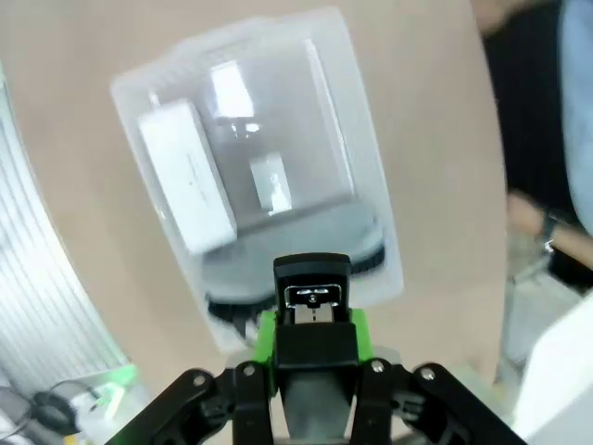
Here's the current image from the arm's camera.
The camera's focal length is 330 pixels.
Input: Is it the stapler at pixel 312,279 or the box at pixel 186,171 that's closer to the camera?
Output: The stapler.
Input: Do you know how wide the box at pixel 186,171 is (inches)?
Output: Around 2.0in.
